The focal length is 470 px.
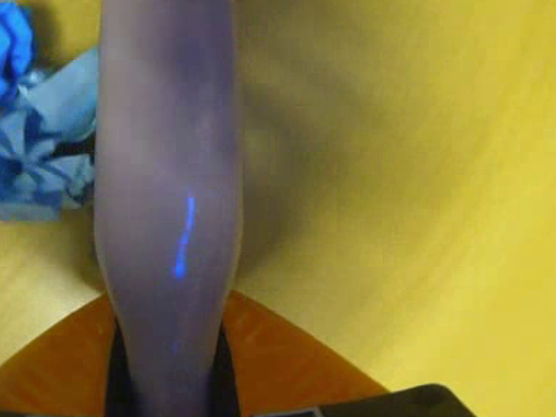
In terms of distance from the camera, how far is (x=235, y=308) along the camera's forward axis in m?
0.128

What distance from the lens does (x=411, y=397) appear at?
8.5cm

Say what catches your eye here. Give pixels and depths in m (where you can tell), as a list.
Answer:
- yellow wooden table (454, 53): 0.172 m
- matching lilac broom (164, 123)

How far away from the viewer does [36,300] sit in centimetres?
15.4

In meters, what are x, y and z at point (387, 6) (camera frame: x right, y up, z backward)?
(0.048, 0.086, -0.162)

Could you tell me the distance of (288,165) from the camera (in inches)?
6.35

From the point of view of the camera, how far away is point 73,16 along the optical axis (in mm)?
135

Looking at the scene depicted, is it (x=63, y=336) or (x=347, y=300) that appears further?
(x=347, y=300)

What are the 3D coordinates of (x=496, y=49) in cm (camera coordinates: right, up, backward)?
(10.2, 7.1, -17.7)

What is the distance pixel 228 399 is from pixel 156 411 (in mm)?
30

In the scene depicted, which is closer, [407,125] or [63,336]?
[63,336]

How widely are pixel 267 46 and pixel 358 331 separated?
130 mm

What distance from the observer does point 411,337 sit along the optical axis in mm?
188

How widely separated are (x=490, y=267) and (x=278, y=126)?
12.3cm

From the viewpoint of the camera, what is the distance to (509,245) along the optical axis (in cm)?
19.3

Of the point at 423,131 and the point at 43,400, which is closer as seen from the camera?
the point at 43,400

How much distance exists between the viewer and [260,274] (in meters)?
0.165

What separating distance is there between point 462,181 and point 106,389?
0.506 feet
